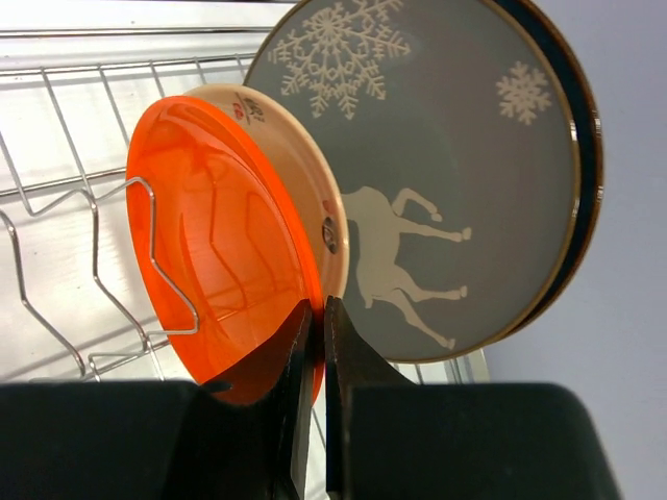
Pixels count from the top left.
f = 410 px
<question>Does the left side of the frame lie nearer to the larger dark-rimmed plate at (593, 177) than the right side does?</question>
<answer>no</answer>
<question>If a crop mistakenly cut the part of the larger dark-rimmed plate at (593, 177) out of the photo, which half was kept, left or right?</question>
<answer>left</answer>
